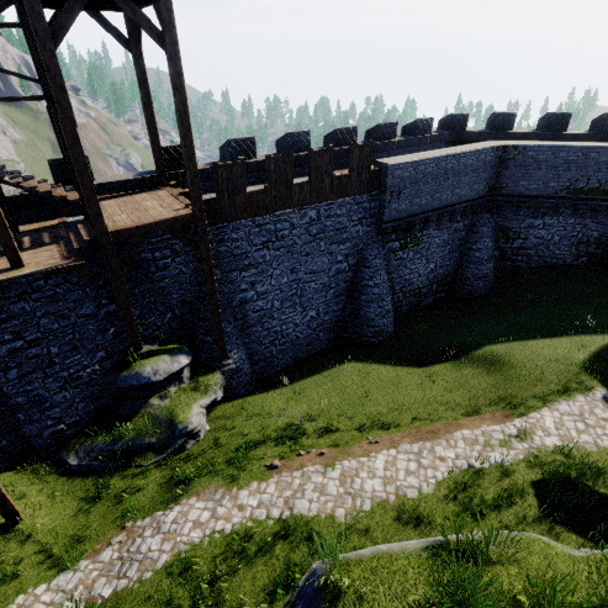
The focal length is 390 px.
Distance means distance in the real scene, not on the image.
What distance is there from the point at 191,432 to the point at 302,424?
3.96m

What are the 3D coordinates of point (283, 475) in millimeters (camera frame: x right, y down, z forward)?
(-629, 5187, 11718)

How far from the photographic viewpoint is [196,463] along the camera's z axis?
42.9ft

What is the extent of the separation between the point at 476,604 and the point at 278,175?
14.0 meters

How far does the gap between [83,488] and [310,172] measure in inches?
539

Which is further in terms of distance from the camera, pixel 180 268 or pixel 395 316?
pixel 395 316

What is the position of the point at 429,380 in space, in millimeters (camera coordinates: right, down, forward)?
(5430, 3316, 16868)

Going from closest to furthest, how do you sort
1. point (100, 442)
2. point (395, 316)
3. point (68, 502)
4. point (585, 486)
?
point (585, 486)
point (68, 502)
point (100, 442)
point (395, 316)

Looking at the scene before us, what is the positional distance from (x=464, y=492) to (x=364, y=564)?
6.76 metres

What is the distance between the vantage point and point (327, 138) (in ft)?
69.6

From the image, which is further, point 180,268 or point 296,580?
point 180,268

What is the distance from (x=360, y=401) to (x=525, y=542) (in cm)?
1025

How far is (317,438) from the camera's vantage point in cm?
1390

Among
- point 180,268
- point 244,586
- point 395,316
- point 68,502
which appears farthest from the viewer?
point 395,316

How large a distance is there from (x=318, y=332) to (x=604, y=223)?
17.4 m

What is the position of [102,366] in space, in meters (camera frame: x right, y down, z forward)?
(-6.73, 2.12, 13.18)

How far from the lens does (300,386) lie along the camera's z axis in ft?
57.9

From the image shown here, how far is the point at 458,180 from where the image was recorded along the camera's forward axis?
20370 millimetres

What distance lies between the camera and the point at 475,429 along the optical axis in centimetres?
1313

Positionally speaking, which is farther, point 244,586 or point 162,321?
point 162,321

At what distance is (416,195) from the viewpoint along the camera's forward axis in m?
19.2

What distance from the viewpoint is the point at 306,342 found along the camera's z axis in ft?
66.2

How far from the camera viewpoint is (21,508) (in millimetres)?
11179
